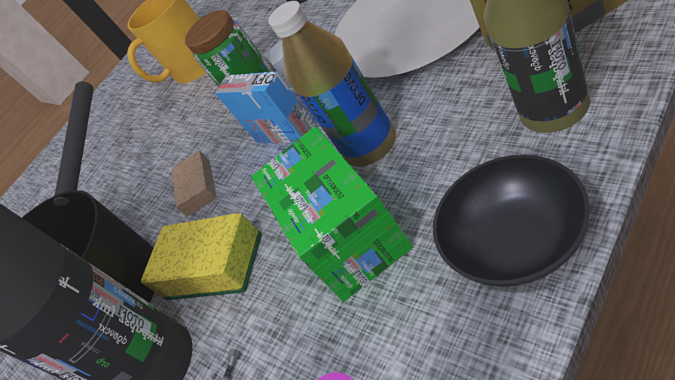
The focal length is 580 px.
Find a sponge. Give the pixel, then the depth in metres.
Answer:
[203, 258], 0.544 metres

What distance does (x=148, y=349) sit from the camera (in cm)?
48.7

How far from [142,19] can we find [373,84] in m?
0.41

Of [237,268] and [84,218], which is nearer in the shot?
[237,268]

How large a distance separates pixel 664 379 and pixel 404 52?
27.44 inches

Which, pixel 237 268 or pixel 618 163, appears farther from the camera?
pixel 237 268

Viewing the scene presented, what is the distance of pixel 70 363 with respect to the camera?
44.5cm

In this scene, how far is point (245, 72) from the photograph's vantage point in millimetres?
691

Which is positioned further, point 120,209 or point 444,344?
point 120,209

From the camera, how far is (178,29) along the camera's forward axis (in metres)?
0.81

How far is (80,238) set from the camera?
0.68m

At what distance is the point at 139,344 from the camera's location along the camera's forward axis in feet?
1.57

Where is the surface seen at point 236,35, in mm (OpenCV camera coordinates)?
(-118, -180, 670)

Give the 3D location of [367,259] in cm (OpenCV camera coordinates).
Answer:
(2.4, 5.7, 47.0)

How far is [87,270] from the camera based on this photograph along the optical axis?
0.46 meters

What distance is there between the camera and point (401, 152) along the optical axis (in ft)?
1.85

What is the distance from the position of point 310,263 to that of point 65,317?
18.5cm

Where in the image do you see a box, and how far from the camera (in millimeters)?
(330,214), 446 millimeters

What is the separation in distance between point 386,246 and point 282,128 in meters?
0.22
